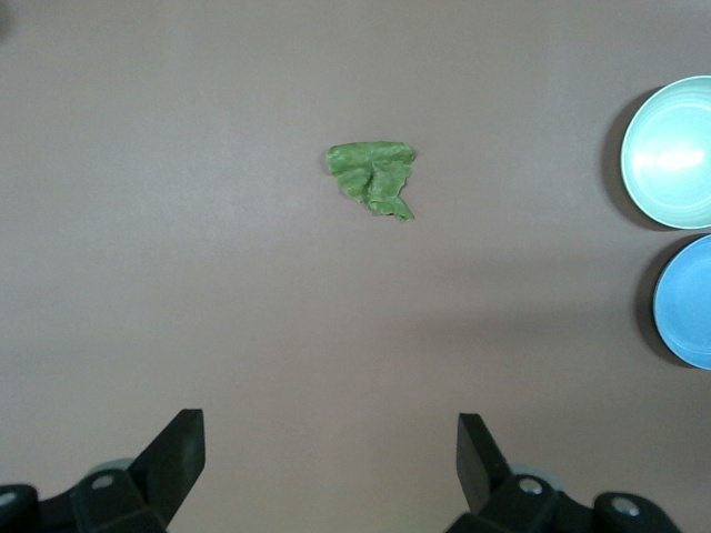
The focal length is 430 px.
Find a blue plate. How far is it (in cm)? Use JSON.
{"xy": [682, 297], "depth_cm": 61.2}
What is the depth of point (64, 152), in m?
0.603
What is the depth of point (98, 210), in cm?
61.3
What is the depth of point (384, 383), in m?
0.641
